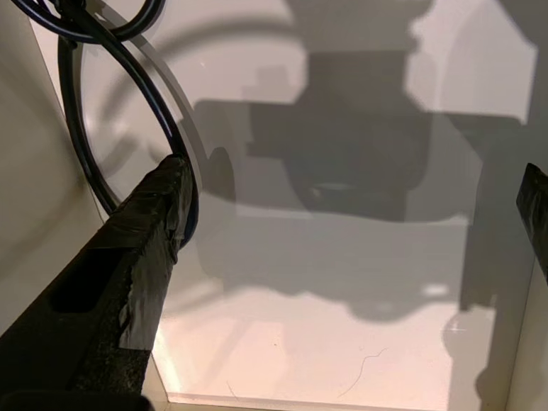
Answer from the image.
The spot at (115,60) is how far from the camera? About 18.2 centimeters.
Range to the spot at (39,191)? About 18.7 centimeters.
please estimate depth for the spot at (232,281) About 22.3 centimeters.
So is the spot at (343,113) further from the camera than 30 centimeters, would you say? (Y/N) N.
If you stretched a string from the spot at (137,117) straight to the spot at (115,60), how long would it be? About 2.3 centimeters.
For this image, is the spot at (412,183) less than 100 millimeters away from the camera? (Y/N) N.
